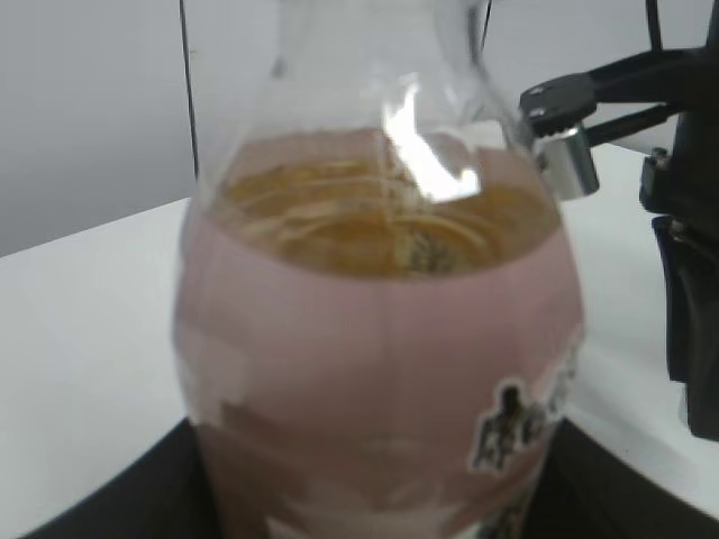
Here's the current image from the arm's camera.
Please tell me whether the spot at pixel (5,389) or the spot at pixel (20,39) is farther from the camera. That would be the spot at pixel (20,39).
Please give distance of the spot at pixel (655,329) from the spot at pixel (36,120). Estimated: 18.1 in.
Need depth of the spot at pixel (72,359) from the camera. I'd estimate 11.0 in.
Check if the spot at pixel (36,120) is closer to camera than the spot at pixel (655,329). No.
Checking: how far is the spot at pixel (100,57) from my camera right now? Roughly 17.4 in.
How far back from the lens is the spot at pixel (97,80)? 17.6 in or so.
